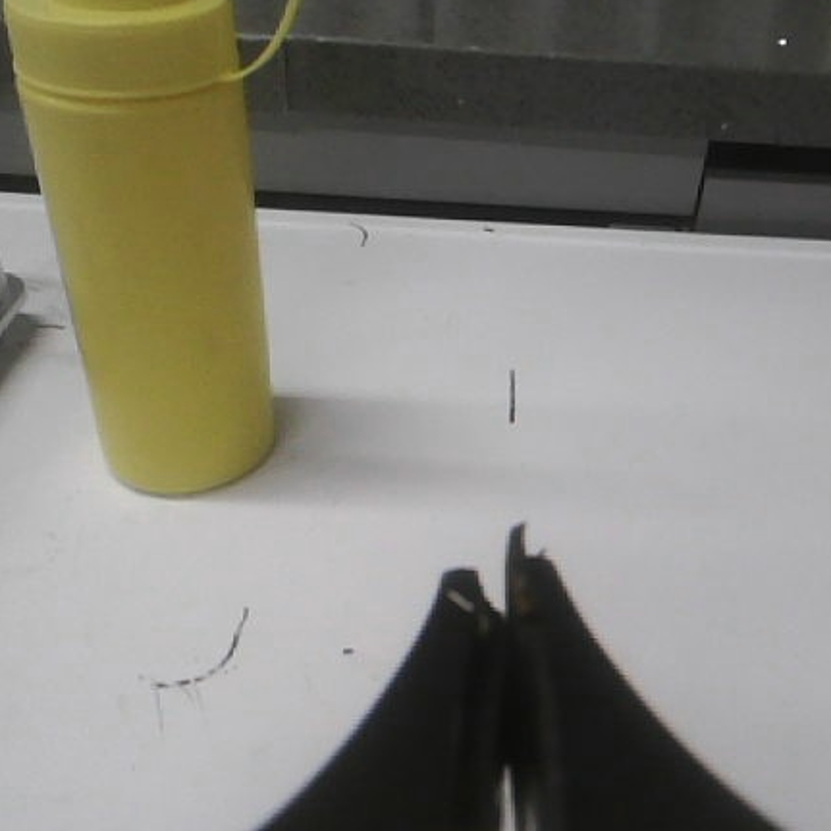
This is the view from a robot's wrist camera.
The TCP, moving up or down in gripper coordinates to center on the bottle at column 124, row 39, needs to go 0.07m up.
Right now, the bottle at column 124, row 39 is 0.20m from the gripper tips.
